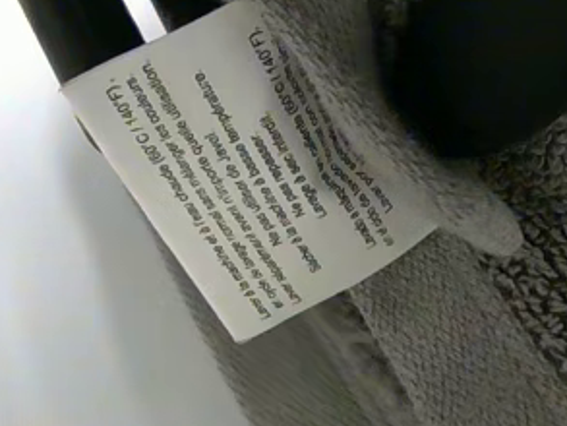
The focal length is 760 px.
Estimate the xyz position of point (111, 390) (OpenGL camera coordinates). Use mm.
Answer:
(-30, -31, -140)

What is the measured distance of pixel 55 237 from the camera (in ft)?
0.553

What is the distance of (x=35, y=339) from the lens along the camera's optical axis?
0.505 ft

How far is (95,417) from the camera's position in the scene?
0.138m

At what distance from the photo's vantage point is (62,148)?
0.608ft

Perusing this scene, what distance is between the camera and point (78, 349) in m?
0.148

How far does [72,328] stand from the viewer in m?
0.152

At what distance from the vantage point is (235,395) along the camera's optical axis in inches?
4.95

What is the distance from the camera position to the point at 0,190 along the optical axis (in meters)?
0.185
